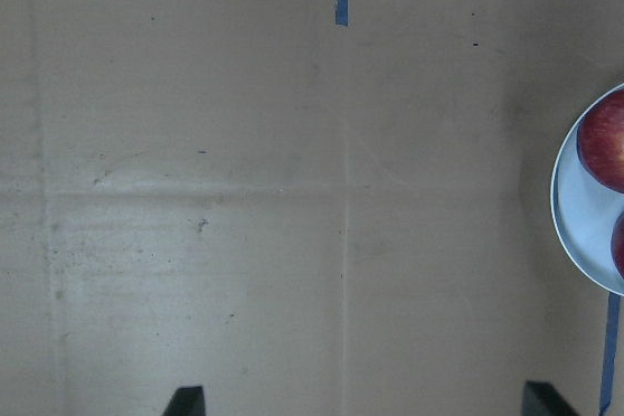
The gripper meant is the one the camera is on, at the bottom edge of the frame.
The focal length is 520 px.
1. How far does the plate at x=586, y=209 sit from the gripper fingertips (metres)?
about 0.339m
